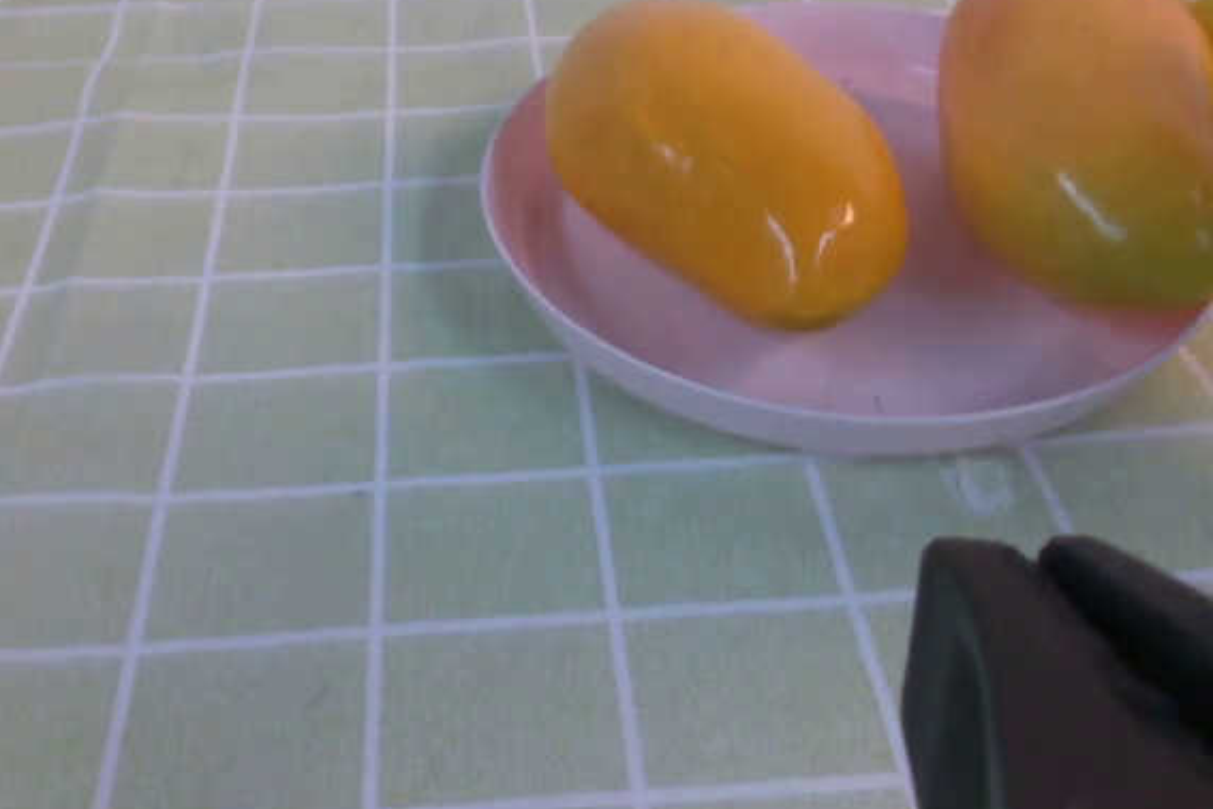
In this image, would the mango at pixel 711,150 be right or left of the pink plate at pixel 963,356?
A: right B: left

B

Which direction in the image, down or up, should the pink plate at pixel 963,356 be moved toward the mango?
A: up B: down

A

The gripper's maximum opening is 8 centimeters. Is the mango too wide to go between the fingers?
A: No B: Yes

A

